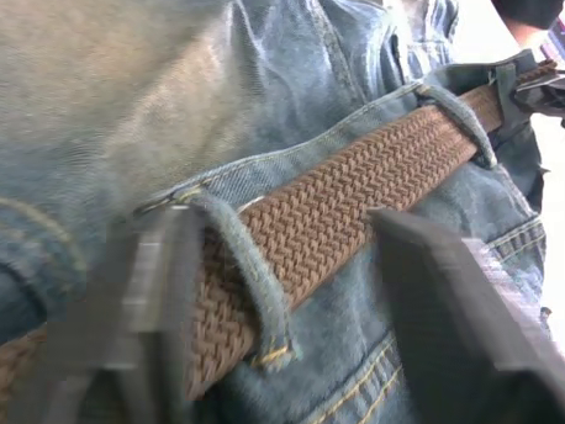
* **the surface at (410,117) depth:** 20.9 centimeters.
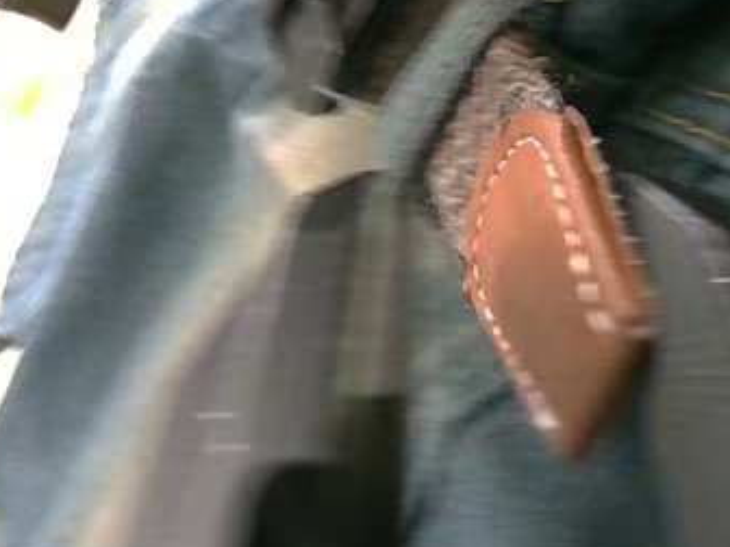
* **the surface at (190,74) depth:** 27.5 centimeters.
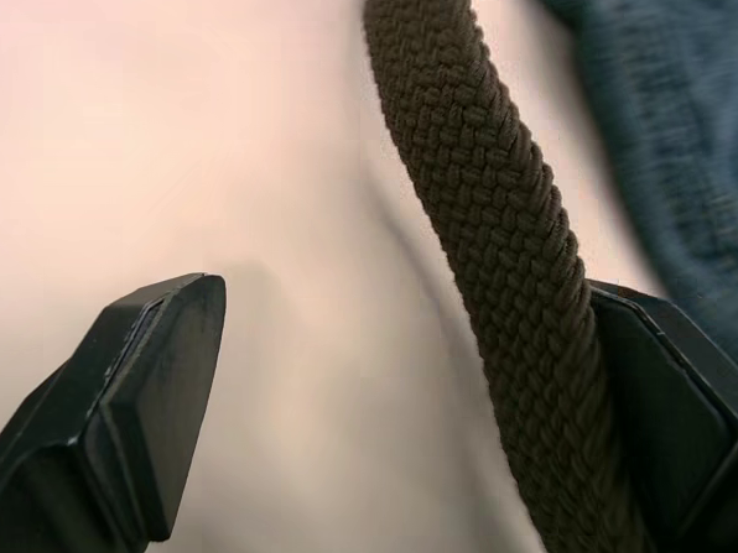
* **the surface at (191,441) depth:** 7.5 centimeters.
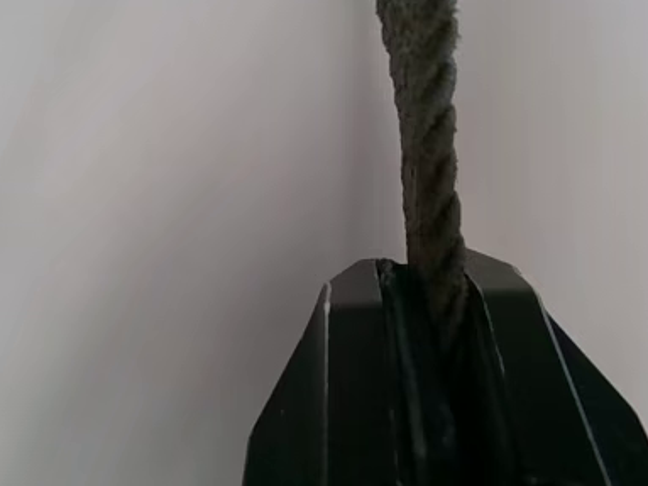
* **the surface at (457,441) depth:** 6.5 centimeters.
